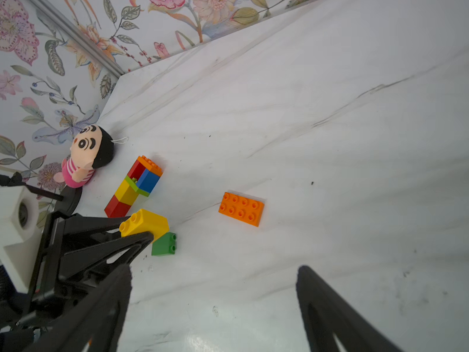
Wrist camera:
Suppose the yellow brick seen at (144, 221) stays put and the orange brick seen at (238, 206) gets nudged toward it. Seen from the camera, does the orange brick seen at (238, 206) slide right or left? left
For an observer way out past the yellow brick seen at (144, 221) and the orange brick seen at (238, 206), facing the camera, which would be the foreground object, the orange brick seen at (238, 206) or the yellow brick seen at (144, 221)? the orange brick
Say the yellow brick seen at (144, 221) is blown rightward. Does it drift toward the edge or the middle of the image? the middle
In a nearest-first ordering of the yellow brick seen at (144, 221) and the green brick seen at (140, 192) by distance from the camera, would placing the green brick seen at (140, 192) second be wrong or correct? correct
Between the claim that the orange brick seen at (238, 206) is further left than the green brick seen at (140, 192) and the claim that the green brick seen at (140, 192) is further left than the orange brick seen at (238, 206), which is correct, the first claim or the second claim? the second claim
